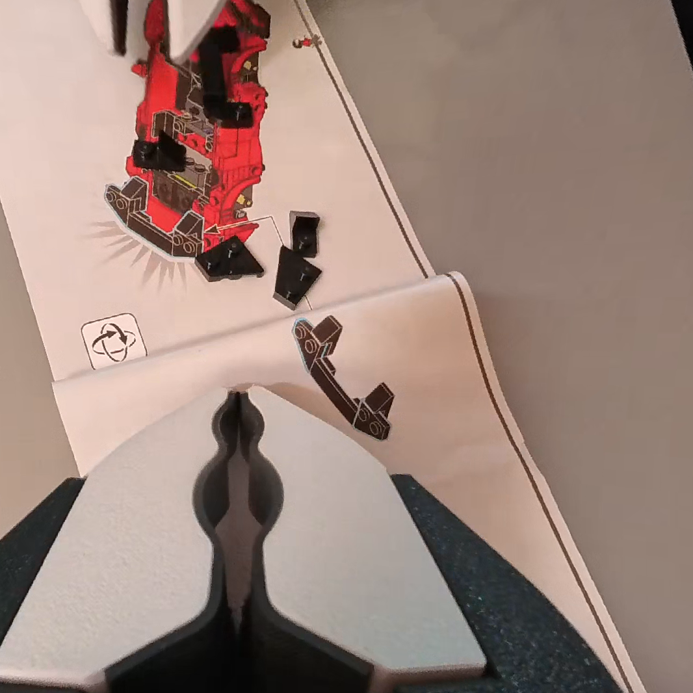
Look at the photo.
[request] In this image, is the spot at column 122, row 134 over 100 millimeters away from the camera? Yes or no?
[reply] yes
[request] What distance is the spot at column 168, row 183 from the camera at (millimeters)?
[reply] Its depth is about 173 millimeters.
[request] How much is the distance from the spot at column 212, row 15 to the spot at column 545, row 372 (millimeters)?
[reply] The distance is about 150 millimeters.
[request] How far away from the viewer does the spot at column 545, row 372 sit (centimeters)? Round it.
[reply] Estimated at 19 centimeters.
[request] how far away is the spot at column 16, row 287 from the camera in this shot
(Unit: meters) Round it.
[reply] 0.14 meters or so.
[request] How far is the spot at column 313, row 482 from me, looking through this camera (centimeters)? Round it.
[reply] 9 centimeters.
